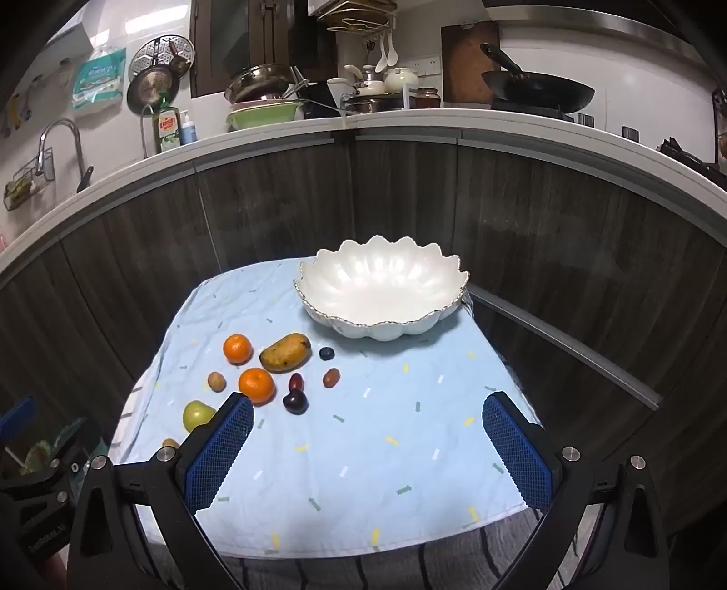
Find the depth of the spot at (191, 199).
0.535 metres
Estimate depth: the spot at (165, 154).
0.424 metres
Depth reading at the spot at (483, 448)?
0.257 metres
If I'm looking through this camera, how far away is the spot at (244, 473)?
0.247 metres
